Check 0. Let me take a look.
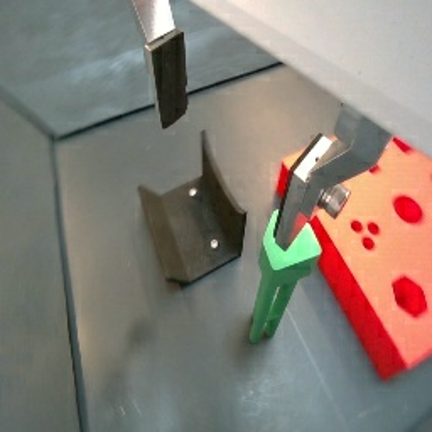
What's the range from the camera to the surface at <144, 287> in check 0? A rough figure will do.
It's 13 inches away.

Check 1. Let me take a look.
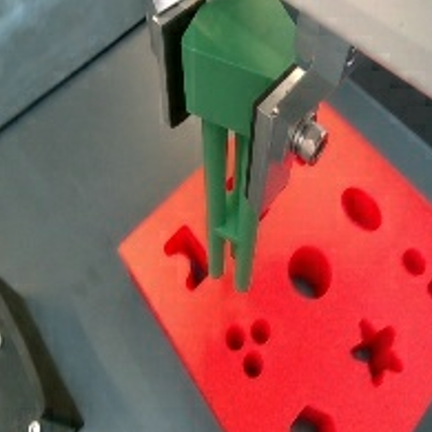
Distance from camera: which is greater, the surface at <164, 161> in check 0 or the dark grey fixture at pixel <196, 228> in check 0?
The surface at <164, 161> in check 0, by depth.

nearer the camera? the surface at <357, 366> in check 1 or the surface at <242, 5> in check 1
Looks like the surface at <242, 5> in check 1.

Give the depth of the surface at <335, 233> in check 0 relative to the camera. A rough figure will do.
Looks like 12 inches.

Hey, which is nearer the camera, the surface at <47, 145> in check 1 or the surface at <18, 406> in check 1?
Going with the surface at <18, 406> in check 1.

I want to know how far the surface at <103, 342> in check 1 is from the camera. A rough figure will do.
13 inches from the camera.

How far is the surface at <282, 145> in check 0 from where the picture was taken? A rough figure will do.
Estimated at 18 inches.

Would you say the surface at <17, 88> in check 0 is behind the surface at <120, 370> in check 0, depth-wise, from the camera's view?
Yes.

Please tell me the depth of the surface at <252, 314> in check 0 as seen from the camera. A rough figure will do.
13 inches or so.

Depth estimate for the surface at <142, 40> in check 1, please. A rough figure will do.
I'd say 19 inches.

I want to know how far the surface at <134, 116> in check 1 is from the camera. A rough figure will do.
Roughly 17 inches from the viewpoint.

